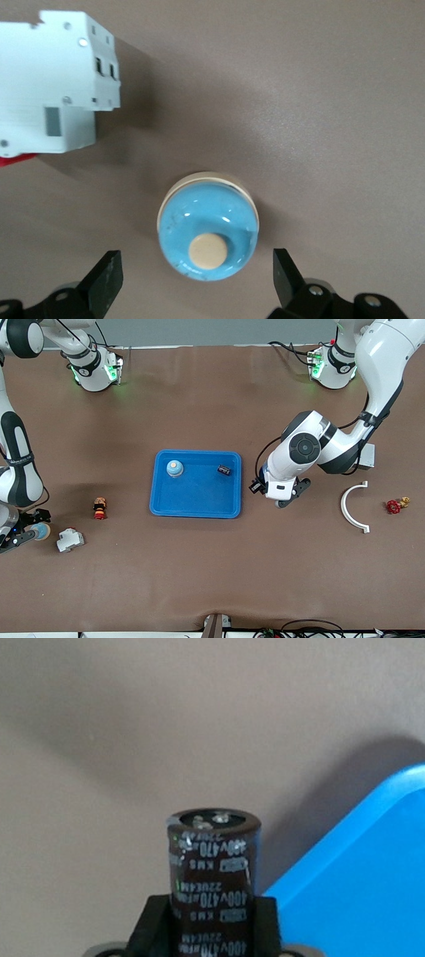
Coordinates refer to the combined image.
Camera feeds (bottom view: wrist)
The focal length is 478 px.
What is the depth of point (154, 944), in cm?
13.1
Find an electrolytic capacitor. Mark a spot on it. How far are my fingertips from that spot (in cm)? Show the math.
Where the fingertips would meet: pixel (210, 940), depth: about 16.4 cm
Electrolytic capacitor: pixel (210, 909), depth: about 14.0 cm
Forward = object depth - fingertip depth = 14.0 - 16.4 = -2.4 cm
Right of the fingertips: about 0.1 cm
Down from the fingertips: about -1.8 cm
Distance = sqrt(forward^2 + right^2 + down^2) = sqrt((-2.4)^2 + 0.1^2 + (-1.8)^2) = 3.0 cm
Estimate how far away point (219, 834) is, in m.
0.137
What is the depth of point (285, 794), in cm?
27.6
